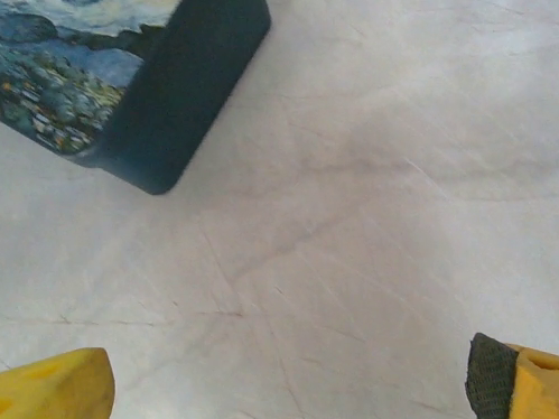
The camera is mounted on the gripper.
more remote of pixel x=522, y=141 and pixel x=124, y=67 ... pixel x=522, y=141
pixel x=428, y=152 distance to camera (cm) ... 21.8
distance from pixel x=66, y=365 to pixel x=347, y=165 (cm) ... 16.9
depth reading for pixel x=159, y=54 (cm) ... 17.5
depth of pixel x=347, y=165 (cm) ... 22.4
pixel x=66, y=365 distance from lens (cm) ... 8.1
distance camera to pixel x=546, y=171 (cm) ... 20.5
